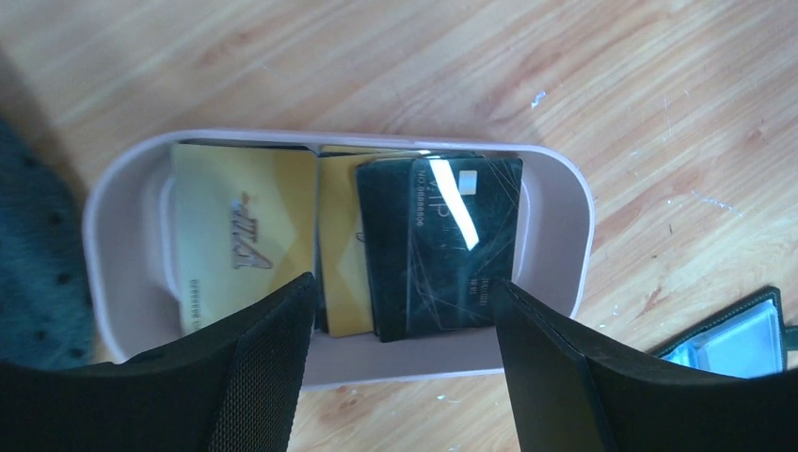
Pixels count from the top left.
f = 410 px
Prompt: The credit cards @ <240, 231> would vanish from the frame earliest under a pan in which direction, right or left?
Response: right

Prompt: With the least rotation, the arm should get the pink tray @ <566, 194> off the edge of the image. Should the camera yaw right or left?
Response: left

